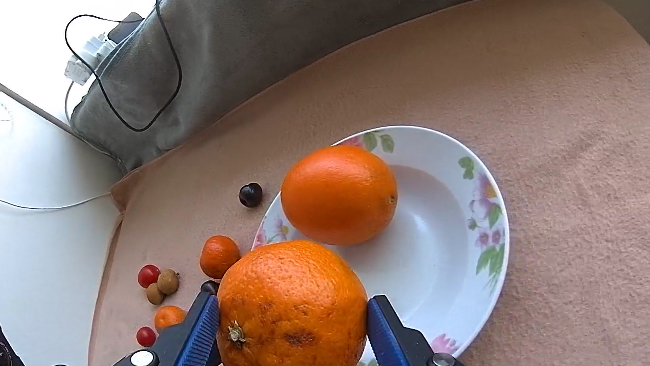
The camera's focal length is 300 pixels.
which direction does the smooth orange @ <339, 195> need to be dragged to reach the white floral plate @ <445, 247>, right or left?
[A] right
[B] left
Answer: [A] right
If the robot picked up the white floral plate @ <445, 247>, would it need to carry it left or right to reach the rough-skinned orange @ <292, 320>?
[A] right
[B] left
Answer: [B] left
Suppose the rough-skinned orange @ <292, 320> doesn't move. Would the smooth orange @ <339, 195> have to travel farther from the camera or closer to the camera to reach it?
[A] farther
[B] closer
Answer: [B] closer
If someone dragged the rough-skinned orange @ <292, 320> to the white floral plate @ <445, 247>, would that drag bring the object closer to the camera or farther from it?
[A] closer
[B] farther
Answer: [B] farther
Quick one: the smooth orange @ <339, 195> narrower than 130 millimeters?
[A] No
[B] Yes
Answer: [B] Yes
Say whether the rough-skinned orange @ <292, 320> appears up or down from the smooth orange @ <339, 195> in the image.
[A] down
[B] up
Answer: [A] down
